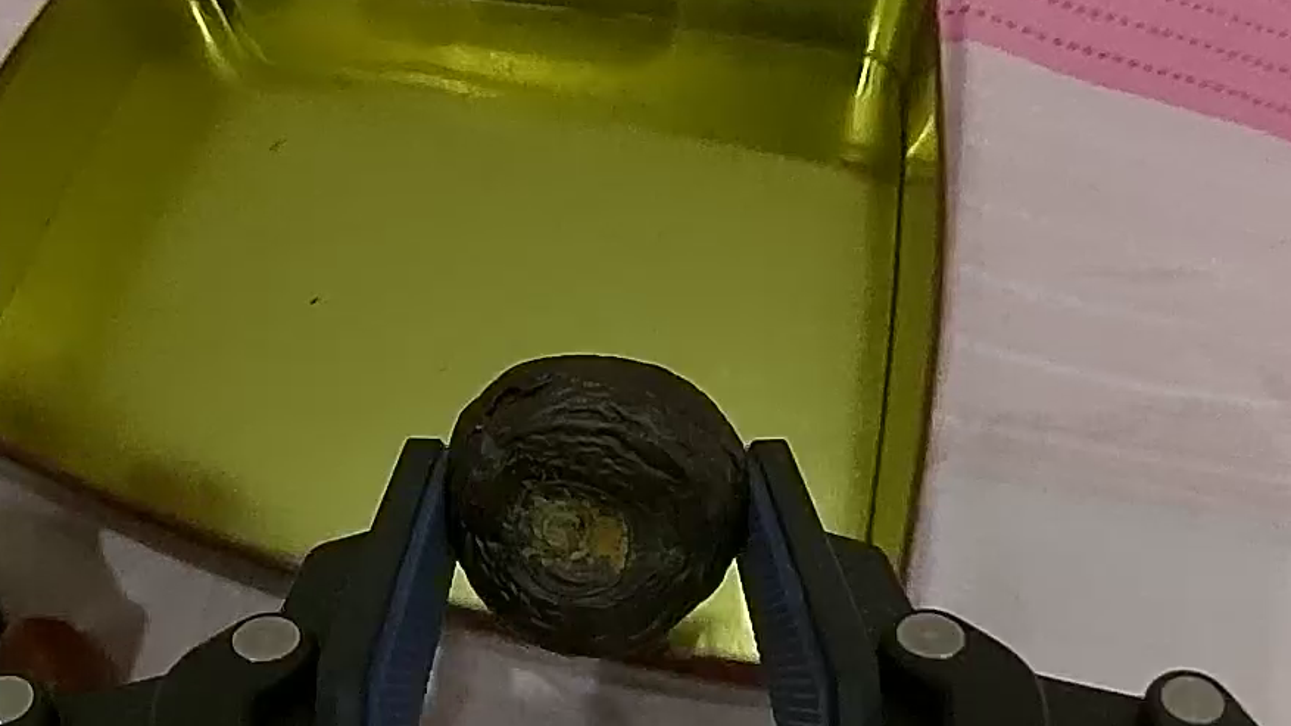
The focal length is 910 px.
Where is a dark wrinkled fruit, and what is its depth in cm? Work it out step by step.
Location: (595, 479)
Opposite edges: (448, 505), (745, 505)
Size in the image = 745 − 448 = 297 px
True size ≈ 3.6 cm
Distance = focal length × true size ÷ size in the image = 910 × 3.6 ÷ 297 = 11.0 cm
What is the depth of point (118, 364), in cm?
21.1
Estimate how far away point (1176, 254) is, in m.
0.207
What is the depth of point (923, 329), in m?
0.157
